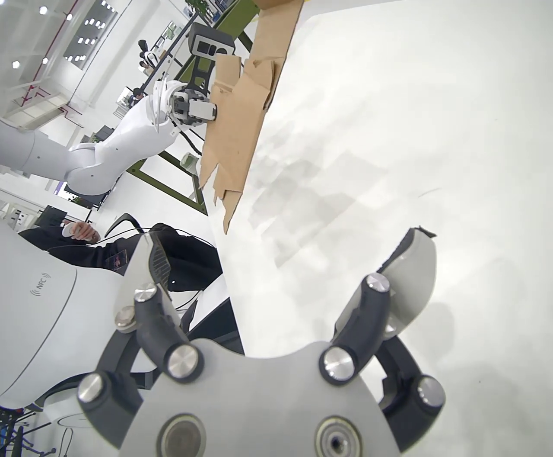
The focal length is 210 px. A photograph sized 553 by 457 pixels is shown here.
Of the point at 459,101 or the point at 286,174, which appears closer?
the point at 459,101

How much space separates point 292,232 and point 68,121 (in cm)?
674.1

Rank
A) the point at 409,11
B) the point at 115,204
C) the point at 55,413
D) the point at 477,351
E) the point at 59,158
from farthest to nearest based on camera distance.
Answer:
the point at 115,204 → the point at 59,158 → the point at 409,11 → the point at 55,413 → the point at 477,351

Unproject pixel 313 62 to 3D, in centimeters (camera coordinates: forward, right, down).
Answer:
(46.9, 12.0, -38.2)

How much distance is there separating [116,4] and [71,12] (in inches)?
36.27

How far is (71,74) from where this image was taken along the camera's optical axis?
4429 millimetres

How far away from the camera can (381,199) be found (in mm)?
236

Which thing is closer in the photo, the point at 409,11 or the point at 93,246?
the point at 409,11

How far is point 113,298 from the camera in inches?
13.68

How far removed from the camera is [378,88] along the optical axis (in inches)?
11.84

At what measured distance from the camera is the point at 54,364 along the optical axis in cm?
26.0

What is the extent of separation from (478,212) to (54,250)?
1.371m

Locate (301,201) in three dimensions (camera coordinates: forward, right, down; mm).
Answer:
(326, 60, -33)

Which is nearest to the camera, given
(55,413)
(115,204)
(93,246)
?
(55,413)

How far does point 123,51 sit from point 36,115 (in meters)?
2.388

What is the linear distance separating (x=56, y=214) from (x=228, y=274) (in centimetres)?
484.1

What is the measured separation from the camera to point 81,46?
13.883ft

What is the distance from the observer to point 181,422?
46mm

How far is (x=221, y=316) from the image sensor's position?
73.2 cm

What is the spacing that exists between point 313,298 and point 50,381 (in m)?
0.373

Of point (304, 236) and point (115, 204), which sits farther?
point (115, 204)

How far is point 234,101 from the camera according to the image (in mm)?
235

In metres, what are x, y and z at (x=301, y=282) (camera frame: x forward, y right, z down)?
(0.270, 0.049, 0.078)
